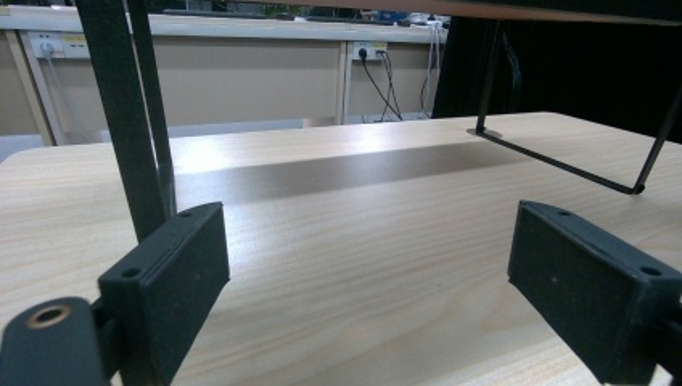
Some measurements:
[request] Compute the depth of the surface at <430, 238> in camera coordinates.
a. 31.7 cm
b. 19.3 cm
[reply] b.
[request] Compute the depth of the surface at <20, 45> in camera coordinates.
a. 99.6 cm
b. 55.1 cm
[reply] a.
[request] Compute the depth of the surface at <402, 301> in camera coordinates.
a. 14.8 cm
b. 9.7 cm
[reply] a.
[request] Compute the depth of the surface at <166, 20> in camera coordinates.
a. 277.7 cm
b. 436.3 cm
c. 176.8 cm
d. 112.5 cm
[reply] d.
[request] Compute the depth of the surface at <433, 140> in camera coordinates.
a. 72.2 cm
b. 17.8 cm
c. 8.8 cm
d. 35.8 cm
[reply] d.
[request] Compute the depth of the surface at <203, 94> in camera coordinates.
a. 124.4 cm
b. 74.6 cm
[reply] a.
